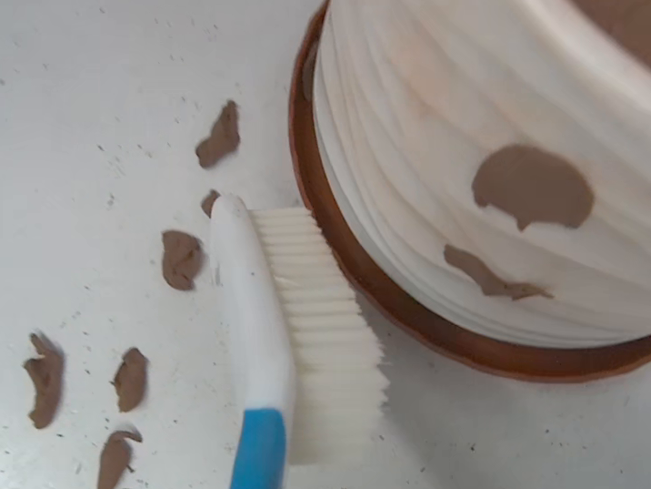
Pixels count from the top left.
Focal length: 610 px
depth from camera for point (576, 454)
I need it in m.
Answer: Close to 0.288 meters.
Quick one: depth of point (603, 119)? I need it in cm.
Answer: Roughly 13.3 centimeters from the viewpoint.
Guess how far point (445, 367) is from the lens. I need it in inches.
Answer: Its depth is about 11.2 inches.
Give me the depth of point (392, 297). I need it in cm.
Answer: About 26.0 centimeters from the camera.
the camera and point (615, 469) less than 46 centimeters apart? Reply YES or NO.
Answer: YES.
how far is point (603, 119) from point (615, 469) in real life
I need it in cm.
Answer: It's about 20.5 centimeters.
